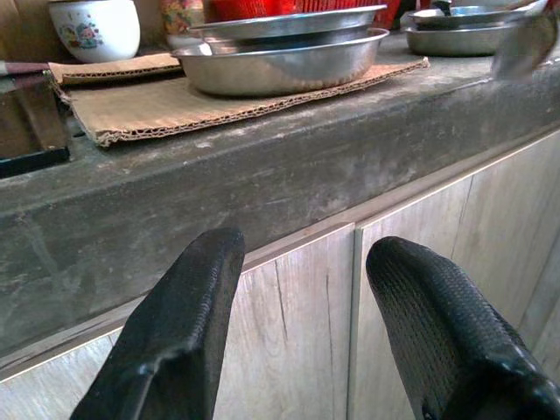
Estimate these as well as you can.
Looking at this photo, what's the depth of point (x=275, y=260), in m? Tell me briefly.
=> In camera coordinates, point (x=275, y=260) has a depth of 0.258 metres.
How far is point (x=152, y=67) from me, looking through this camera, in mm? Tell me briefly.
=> From the lens, point (x=152, y=67) is about 371 millimetres away.
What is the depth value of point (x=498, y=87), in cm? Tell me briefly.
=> Looking through the camera, point (x=498, y=87) is about 32.1 centimetres away.
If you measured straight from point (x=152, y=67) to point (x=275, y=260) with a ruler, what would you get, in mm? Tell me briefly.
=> A string stretched from point (x=152, y=67) to point (x=275, y=260) would measure 253 millimetres.
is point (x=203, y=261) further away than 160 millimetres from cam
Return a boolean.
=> False
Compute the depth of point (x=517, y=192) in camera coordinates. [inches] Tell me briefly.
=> Point (x=517, y=192) sits 17.5 inches from the camera.
